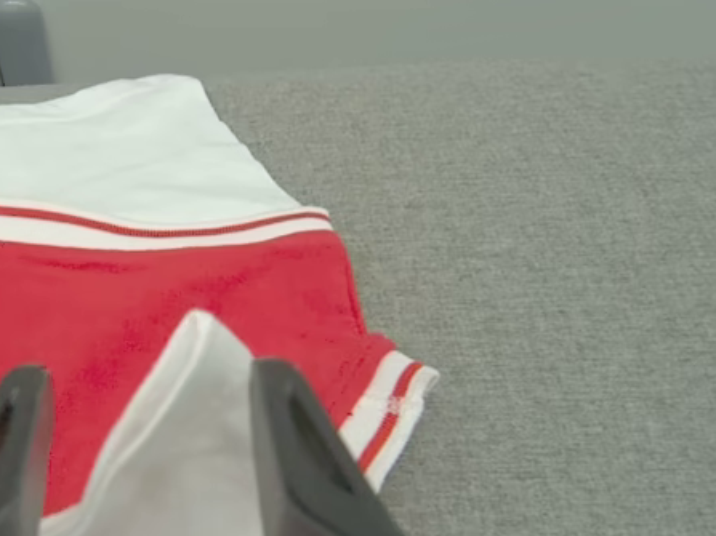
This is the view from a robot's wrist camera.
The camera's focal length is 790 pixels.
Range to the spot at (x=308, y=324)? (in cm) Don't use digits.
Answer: Twenty-four centimetres
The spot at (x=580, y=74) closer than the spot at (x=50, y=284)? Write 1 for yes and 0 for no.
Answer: 0
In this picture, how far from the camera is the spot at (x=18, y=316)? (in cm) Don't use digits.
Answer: Twenty-two centimetres
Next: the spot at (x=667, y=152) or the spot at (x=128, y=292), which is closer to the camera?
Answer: The spot at (x=128, y=292)
